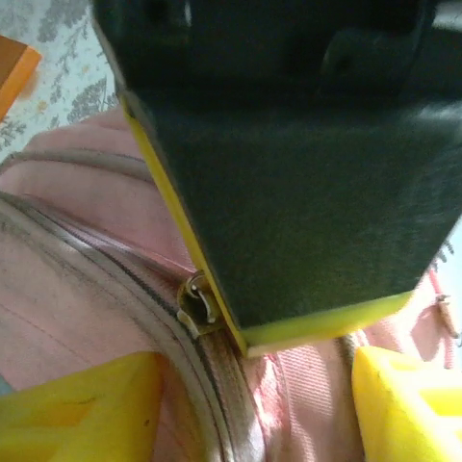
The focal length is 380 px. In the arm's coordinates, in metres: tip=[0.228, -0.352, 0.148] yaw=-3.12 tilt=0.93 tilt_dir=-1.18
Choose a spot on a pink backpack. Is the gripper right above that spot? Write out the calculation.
Pink backpack: at (64, 259)
Where the gripper would land: (256, 368)
Offset right in the image ≈ -0.045 m
Offset up in the image ≈ 0.029 m
Image right, in the arm's axes = (cos(yaw), sin(yaw)) = (cos(-3.12), sin(-3.12)) = (-1.000, -0.022)
Image up, in the arm's axes = (-sin(yaw), cos(yaw)) = (0.022, -1.000)
Move = offset right · image right + offset up · image up = -0.045 · (-1.000, -0.022) + 0.029 · (0.022, -1.000) = (0.046, -0.028) m
Goal = tip + move = (0.228, -0.352) + (0.046, -0.028) = (0.274, -0.380) m
Length of the move = √(0.046² + (-0.028)²) = 0.054 m
Lined up (within 0.02 m)? 0.054 ≥ 0.02, so no
